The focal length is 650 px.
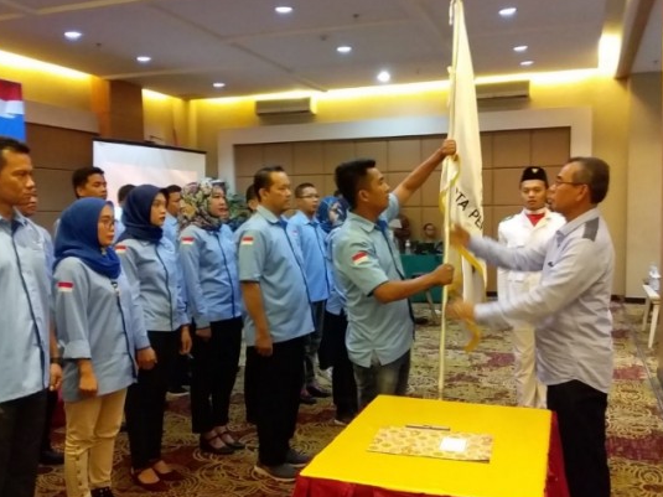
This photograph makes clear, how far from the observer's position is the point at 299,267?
3.30 m

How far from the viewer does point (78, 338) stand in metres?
2.49

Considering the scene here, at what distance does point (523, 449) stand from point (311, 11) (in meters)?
5.08

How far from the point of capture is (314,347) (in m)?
4.92

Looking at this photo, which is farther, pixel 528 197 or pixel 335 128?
pixel 335 128

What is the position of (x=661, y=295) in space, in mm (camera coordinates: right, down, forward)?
(2518, 360, 4968)

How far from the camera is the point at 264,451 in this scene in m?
3.24

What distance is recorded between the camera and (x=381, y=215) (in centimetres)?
276

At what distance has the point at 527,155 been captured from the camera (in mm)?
9588

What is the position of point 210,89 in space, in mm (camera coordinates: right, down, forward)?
(-1832, -2394, 9902)

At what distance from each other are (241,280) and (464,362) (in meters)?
3.17

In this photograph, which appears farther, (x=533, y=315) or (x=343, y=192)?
(x=343, y=192)

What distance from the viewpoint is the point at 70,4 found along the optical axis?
5629mm

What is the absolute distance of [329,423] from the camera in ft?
13.5

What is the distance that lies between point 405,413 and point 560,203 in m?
0.93

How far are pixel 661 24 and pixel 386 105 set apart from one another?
4.55 m

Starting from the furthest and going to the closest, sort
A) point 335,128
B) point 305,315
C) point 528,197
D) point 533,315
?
point 335,128, point 528,197, point 305,315, point 533,315

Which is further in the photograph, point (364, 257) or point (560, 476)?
point (364, 257)

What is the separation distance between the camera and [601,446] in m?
2.25

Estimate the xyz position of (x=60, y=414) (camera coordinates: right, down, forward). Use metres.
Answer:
(-1.67, 1.02, 4.03)

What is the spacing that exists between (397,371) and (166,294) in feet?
3.96

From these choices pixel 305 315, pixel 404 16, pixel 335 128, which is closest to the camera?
pixel 305 315

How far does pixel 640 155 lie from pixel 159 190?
749 centimetres
